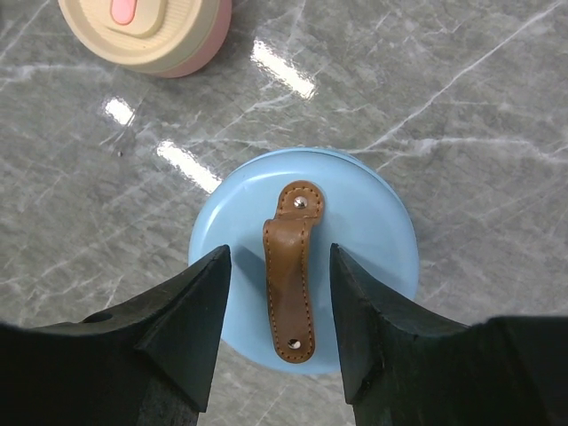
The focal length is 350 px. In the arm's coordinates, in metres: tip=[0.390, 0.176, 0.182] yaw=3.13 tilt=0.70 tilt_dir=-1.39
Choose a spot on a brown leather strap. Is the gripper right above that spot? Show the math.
Brown leather strap: at (290, 284)
Going straight down, the gripper lands at: (278, 254)
Error right in the picture ~ 0.006 m
Error up in the picture ~ -0.010 m
Picture right, in the arm's axes = (cos(yaw), sin(yaw)) = (cos(3.13), sin(3.13)) = (-1.000, 0.012)
Picture up, in the arm's axes = (-sin(yaw), cos(yaw)) = (-0.012, -1.000)
Move = error right * picture right + error up * picture up = 0.006 * (-1.000, 0.012) + (-0.010) * (-0.012, -1.000) = (-0.006, 0.010) m
Goal = tip + move = (0.390, 0.176) + (-0.006, 0.010) = (0.384, 0.186) m
Distance to move = sqrt((-0.006)**2 + 0.010**2) = 0.012 m
Lined up (within 0.02 m)? 0.012 < 0.02, so yes
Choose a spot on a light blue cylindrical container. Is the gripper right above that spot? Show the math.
Light blue cylindrical container: at (373, 231)
Going straight down, the gripper lands at: (278, 254)
Error right in the picture ~ 0.040 m
Error up in the picture ~ 0.009 m
Picture right, in the arm's axes = (cos(yaw), sin(yaw)) = (cos(3.13), sin(3.13)) = (-1.000, 0.012)
Picture up, in the arm's axes = (-sin(yaw), cos(yaw)) = (-0.012, -1.000)
Move = error right * picture right + error up * picture up = 0.040 * (-1.000, 0.012) + 0.009 * (-0.012, -1.000) = (-0.040, -0.009) m
Goal = tip + move = (0.390, 0.176) + (-0.040, -0.009) = (0.350, 0.167) m
Distance to move = sqrt((-0.040)**2 + (-0.009)**2) = 0.041 m
Lined up (within 0.02 m)? 0.041 >= 0.02, so no
